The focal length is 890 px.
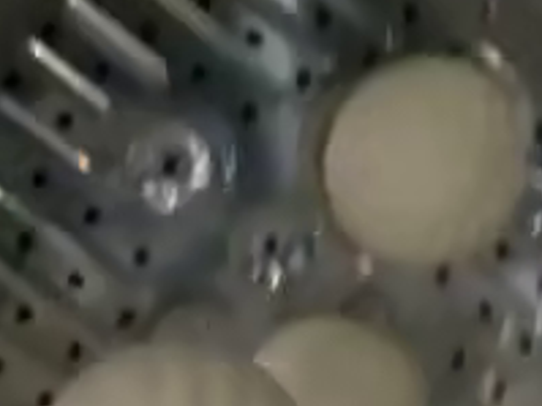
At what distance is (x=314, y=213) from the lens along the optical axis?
36.4cm

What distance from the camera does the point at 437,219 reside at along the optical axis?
33.2 centimetres

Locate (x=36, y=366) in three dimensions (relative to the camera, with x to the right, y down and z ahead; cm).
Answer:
(-9.3, 6.4, 34.0)

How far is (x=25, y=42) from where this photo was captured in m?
0.33

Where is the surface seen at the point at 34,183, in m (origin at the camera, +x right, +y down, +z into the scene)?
(-0.091, -0.008, 0.336)

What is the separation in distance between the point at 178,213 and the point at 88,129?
48mm

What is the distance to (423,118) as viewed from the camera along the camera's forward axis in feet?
1.09

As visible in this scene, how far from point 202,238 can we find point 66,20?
9.8 cm

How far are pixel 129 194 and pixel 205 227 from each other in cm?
3.3

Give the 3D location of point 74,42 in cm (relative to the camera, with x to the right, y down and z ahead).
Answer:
(-7.4, -6.0, 33.5)

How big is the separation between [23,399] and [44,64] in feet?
0.43

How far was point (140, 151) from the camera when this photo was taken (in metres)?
0.34

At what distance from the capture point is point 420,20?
37.0 centimetres

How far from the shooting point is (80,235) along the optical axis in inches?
13.44

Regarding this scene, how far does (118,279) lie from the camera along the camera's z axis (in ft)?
1.14

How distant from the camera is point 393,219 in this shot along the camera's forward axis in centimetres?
33.3

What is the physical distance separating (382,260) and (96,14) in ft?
0.49
